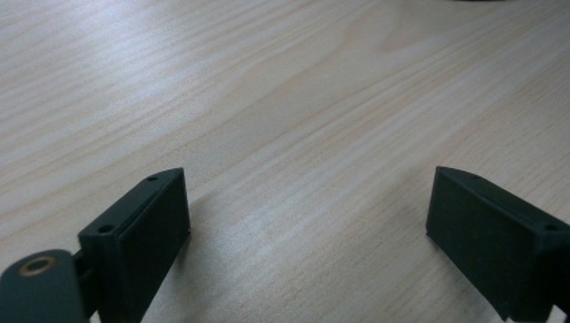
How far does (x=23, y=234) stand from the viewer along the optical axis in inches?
4.12

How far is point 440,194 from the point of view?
85 mm

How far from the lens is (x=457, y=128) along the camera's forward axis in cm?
12.6

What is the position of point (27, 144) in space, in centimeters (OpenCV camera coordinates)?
(-10.9, -0.7, 12.2)

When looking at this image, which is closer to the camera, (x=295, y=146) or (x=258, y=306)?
(x=258, y=306)

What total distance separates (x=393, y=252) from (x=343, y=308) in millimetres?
26

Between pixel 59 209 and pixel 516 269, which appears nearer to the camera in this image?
pixel 516 269

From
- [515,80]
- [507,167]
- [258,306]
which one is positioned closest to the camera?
[258,306]

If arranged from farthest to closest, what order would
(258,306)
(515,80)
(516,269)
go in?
(515,80) > (258,306) > (516,269)

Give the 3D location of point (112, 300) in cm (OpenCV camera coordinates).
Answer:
(-3.6, 2.9, 6.1)

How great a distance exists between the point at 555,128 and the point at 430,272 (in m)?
0.090

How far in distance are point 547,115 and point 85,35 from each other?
0.755 feet

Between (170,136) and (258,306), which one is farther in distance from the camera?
(170,136)

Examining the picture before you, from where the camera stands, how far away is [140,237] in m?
0.065

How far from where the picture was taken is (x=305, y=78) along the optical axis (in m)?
0.140

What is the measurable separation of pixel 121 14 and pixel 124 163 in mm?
98

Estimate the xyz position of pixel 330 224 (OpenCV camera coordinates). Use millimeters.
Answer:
(16, 23, 106)

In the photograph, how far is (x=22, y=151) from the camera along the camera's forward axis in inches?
4.76

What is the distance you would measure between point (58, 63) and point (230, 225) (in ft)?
0.407

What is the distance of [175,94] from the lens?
0.443ft

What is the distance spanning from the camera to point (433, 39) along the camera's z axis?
15.3cm

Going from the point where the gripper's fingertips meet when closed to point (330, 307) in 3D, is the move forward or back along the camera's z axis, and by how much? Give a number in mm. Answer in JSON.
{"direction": "back", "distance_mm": 20}

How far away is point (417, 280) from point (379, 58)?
0.341ft

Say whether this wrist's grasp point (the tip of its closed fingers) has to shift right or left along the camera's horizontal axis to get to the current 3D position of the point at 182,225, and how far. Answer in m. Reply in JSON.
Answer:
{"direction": "left", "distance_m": 0.040}

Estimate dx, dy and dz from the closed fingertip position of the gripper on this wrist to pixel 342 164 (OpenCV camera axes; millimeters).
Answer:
(14, -6, 4)

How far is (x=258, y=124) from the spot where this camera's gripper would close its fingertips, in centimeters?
3.4

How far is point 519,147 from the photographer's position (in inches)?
4.78
